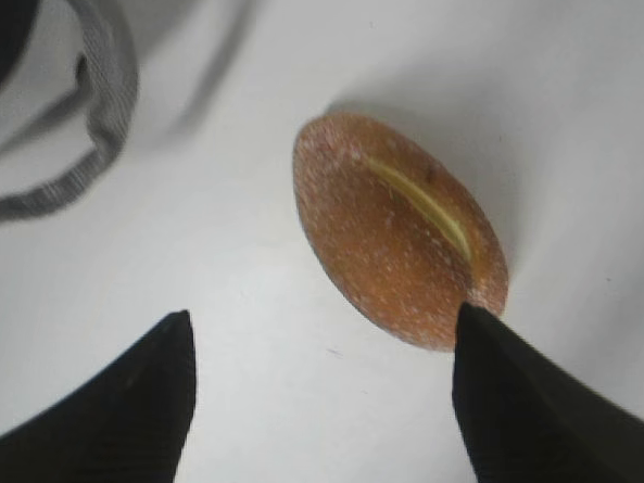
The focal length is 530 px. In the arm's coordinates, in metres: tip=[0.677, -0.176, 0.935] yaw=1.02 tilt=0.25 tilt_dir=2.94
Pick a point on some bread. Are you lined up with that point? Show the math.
Bread: pixel (401, 228)
Where the gripper would land: (338, 260)
Gap right in the image ~ 0.023 m
Gap up in the image ~ 0.014 m
Image right, in the arm's axes = (cos(yaw), sin(yaw)) = (cos(1.02), sin(1.02)) = (0.523, 0.852)
Image up, in the arm's axes = (-sin(yaw), cos(yaw)) = (-0.852, 0.523)
Move = gap right * image right + gap up * image up = 0.023 * (0.523, 0.852) + 0.014 * (-0.852, 0.523) = (0.000, 0.027) m
New position = tip + move = (0.677, -0.176) + (0.000, 0.027) = (0.677, -0.149) m
Length of the move = sqrt(0.000**2 + 0.027**2) = 0.027 m
Lined up (within 0.02 m)? 0.027 >= 0.02, so no
